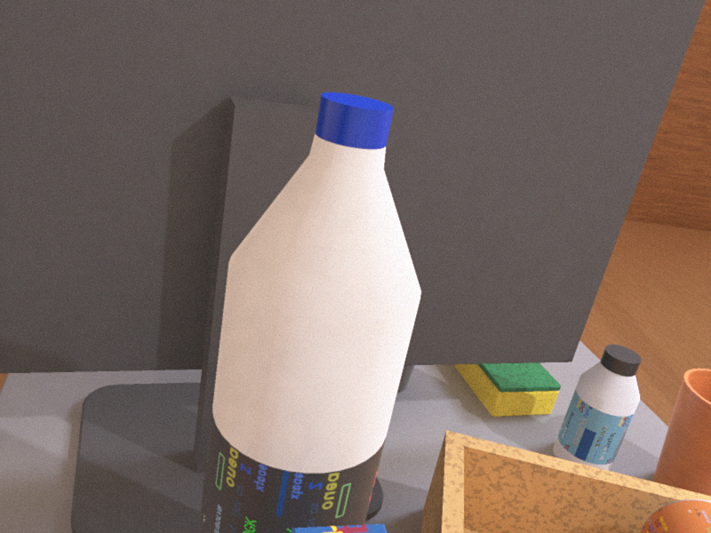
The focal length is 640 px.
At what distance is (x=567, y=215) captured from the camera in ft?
1.66

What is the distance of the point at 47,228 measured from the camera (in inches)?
15.37

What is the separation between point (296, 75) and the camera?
15.58 inches

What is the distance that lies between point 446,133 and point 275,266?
0.23m

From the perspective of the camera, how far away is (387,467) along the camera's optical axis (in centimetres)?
53.0

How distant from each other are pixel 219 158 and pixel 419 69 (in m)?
0.14

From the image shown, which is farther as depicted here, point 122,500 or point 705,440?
point 705,440

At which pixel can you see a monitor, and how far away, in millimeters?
(223, 128), 396 millimeters

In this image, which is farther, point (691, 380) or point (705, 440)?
point (691, 380)

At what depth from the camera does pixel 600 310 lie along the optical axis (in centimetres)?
268.7

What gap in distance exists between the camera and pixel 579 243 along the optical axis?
20.57 inches

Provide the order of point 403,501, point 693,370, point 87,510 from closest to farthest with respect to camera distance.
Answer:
point 87,510 → point 403,501 → point 693,370

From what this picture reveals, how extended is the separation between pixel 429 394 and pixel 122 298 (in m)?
0.33

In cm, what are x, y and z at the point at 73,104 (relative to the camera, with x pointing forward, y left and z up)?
(36.5, 16.0, 9.2)

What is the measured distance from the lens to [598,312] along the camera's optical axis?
8.746 ft

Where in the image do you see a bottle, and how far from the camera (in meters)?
[600, 409], 0.542 meters

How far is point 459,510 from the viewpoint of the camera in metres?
0.39

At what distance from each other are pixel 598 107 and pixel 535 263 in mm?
127

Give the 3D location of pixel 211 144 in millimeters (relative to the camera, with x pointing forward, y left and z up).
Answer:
(398, 89, 76)
